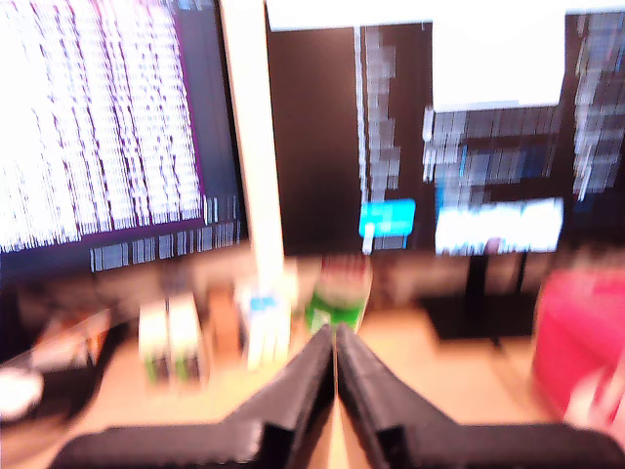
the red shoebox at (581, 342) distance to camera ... 37 cm.
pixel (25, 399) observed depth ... 46 cm.
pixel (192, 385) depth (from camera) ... 51 cm.
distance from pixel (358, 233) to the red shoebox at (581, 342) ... 26 cm.
